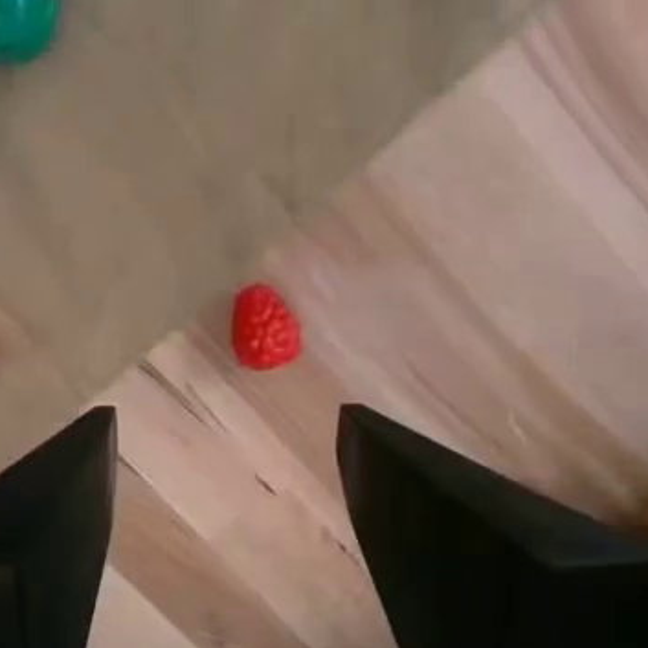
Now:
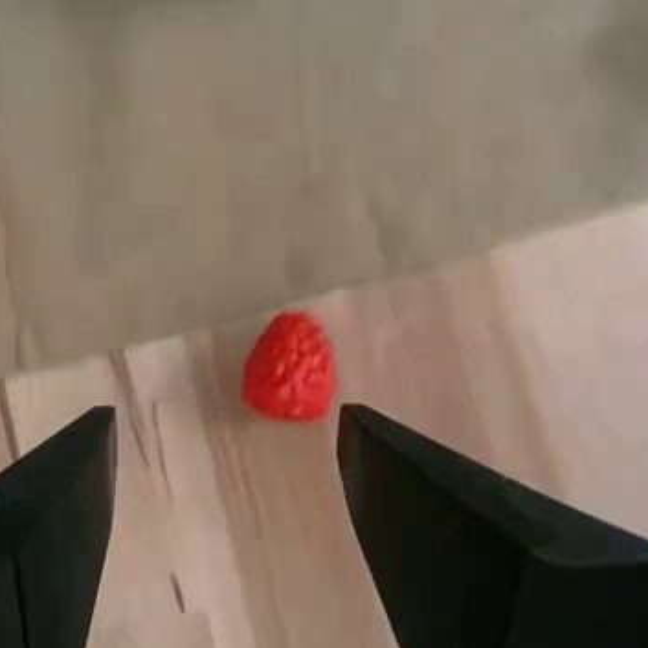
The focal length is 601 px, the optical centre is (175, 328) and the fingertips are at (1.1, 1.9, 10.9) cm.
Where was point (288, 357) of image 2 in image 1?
[257, 331]
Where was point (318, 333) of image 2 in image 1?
[272, 296]
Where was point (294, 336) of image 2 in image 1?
[255, 313]
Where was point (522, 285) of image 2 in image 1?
[399, 182]
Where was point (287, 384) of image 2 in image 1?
[265, 350]
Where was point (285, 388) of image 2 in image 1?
[265, 353]
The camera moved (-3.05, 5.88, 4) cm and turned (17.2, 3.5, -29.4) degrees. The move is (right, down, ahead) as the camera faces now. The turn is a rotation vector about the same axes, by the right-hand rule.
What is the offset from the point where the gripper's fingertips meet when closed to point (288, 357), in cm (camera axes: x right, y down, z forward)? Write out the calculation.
Same point in image 1: (257, 331)
Lens distortion: small
Without the rotation = (257, 331) rotated by (-17.2, -3.5, 29.4) degrees = (165, 542)
Shift in y = 542 − 357 = 185 px
Pixels from centre = 542 − 328 = 214 px
Depth = (focal length × move down − pixels from centre × move ahead) ÷ shift = (601 × 5.88 − 214 × 4) ÷ 185 = (3533.88 − 856) ÷ 185 = 2677.88 ÷ 185 = 14.5 cm
Right of the camera = (x − centre x) × depth ÷ focal length = (288 − 175) × 14.5 ÷ 601 = 2.7 cm
Down from the camera = (y − centre y) × depth ÷ focal length = (357 − 328) × 14.5 ÷ 601 = 0.7 cm
From the fingertips = (right, down, depth) − fingertips = (2.7, 0.7, 14.5) − (1.1, 1.9, 10.9) = (1.6, -1.2, 3.6) cm
Between the fingers? no
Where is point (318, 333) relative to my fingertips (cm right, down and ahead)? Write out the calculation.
Same point in image 1: (272, 296)
Lens distortion: small
Without the rotation = (272, 296) rotated by (-17.2, -3.5, 29.4) degrees = (196, 516)
Shift in y = 516 − 333 = 183 px
Pixels from centre = 516 − 328 = 188 px
Depth = (focal length × move down − pixels from centre × move ahead) ÷ shift = (601 × 5.88 − 188 × 4) ÷ 183 = (3533.88 − 752) ÷ 183 = 2781.88 ÷ 183 = 15.2 cm
Right of the camera = (x − centre x) × depth ÷ focal length = (318 − 175) × 15.2 ÷ 601 = 3.6 cm
Down from the camera = (y − centre y) × depth ÷ focal length = (333 − 328) × 15.2 ÷ 601 = 0.1 cm
From the fingertips = (right, down, depth) − fingertips = (3.6, 0.1, 15.2) − (1.1, 1.9, 10.9) = (2.5, -1.8, 4.3) cm
Between the fingers? no
